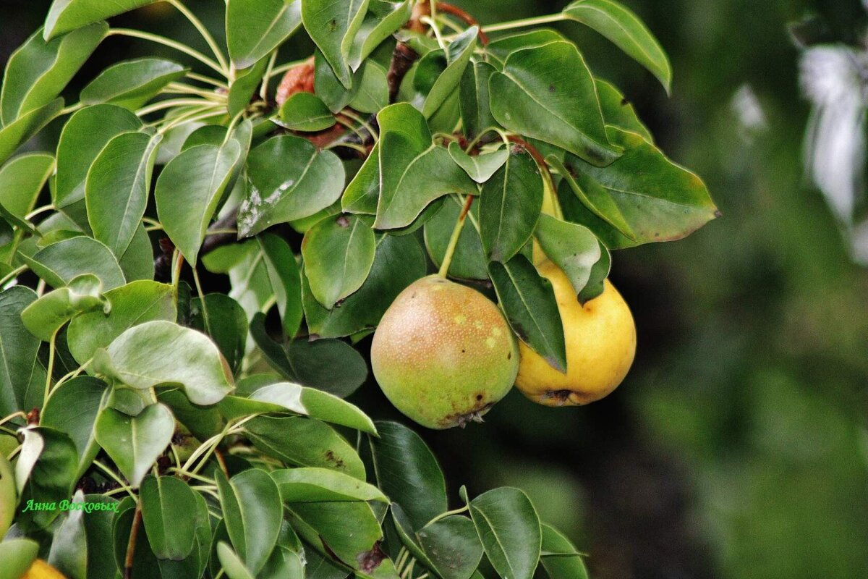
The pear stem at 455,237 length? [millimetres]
I'd say 37 millimetres.
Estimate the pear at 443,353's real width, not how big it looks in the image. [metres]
Just about 0.060 metres.
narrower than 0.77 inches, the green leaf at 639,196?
no
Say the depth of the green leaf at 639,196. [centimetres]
Roughly 60.5 centimetres from the viewpoint.
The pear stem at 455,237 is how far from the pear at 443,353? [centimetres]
Straight line: 7.1 centimetres.
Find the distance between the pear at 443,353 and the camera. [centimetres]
Estimated at 56.2 centimetres.
